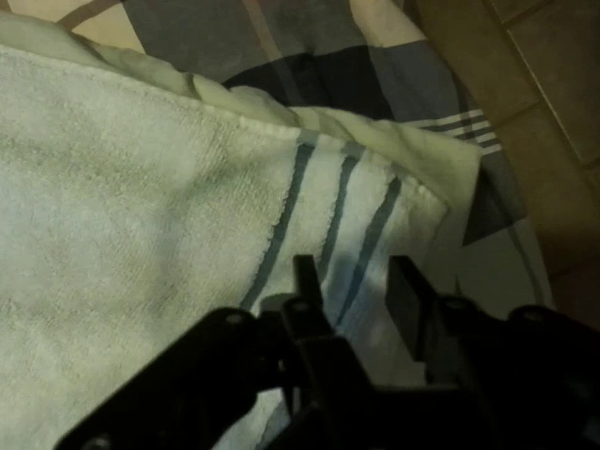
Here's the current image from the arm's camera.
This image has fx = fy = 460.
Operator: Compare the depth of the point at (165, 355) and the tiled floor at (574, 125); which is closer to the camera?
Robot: the point at (165, 355)
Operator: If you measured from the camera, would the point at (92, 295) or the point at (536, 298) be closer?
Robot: the point at (92, 295)
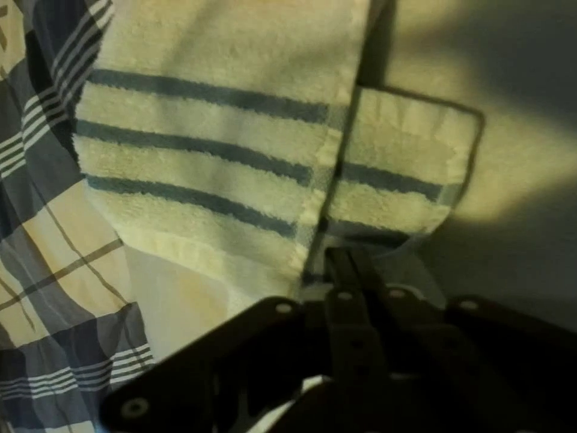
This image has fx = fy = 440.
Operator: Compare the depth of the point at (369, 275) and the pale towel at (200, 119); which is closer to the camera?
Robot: the point at (369, 275)
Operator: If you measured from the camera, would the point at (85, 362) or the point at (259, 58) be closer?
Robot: the point at (259, 58)
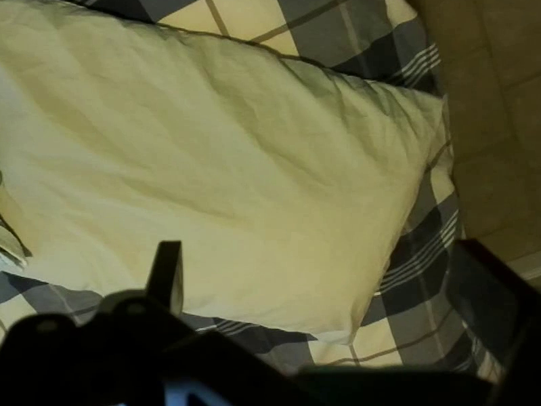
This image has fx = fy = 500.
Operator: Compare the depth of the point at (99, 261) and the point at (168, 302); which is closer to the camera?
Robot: the point at (168, 302)
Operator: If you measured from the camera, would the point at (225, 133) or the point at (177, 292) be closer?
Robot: the point at (177, 292)
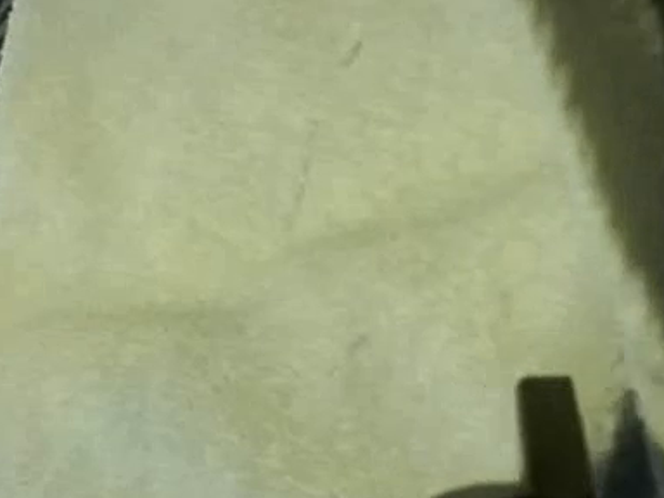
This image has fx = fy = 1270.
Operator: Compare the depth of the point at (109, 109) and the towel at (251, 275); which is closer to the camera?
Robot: the towel at (251, 275)
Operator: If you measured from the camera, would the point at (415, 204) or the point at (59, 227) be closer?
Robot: the point at (415, 204)
